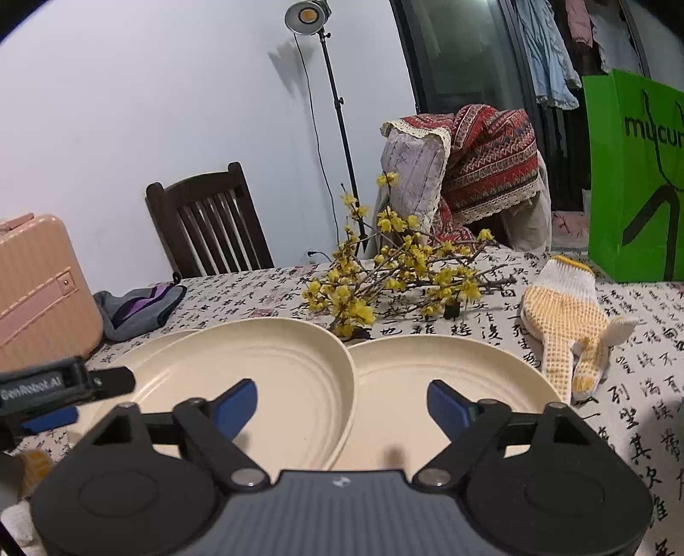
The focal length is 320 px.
How far apart, point to point, are the spot at (x=263, y=185) and the knit work glove @ (x=564, y=317) (inches)? A rough figure will do. 48 inches
How far apart, point to point, are the spot at (x=568, y=145) and the spot at (x=402, y=288) (inches)? A rough figure will do. 134 inches
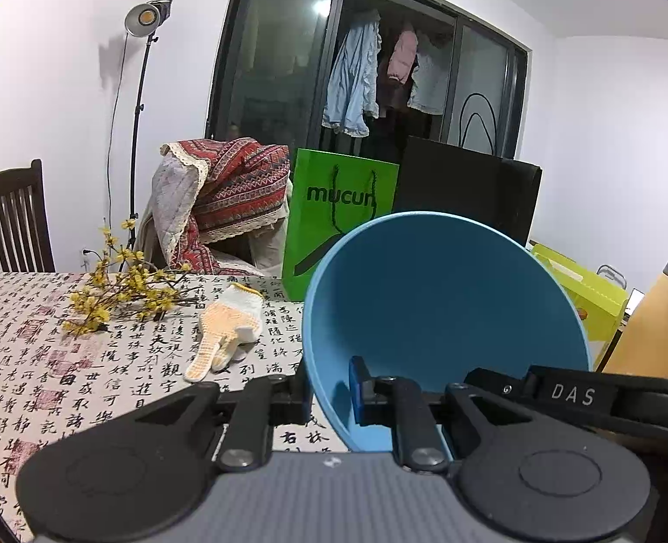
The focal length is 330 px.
How far apart, point to point, are the spot at (x=262, y=140) and the blue bowl @ (x=445, y=306) (inches)? A rough figure will do. 78 inches
How far apart, point to point, are the spot at (x=566, y=243) and the spot at (x=159, y=35) (inches)? A rough figure will do. 128 inches
